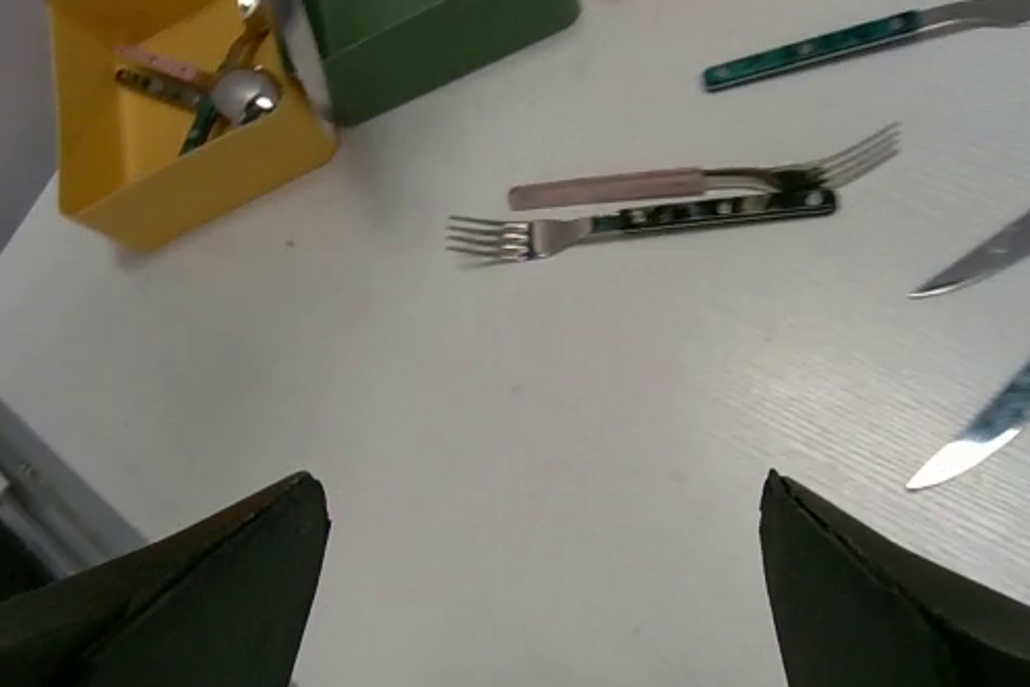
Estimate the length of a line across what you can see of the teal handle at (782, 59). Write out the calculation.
Physical size ≈ 11.5 cm
Edges: (703, 82), (918, 22)
Apparent size = √((918 - 703)² + (82 - 22)²) = 223 px
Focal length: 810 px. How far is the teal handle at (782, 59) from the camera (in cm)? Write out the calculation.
Depth = focal length × physical size / apparent size = 810 × 11.5 / 223 = 41.8 cm
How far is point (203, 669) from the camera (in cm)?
10.1
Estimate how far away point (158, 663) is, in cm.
9.0
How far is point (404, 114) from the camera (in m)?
0.528
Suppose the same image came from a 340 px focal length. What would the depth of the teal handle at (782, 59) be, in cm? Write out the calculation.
Depth = focal length × physical size / apparent size = 340 × 11.5 / 223 = 17.5 cm
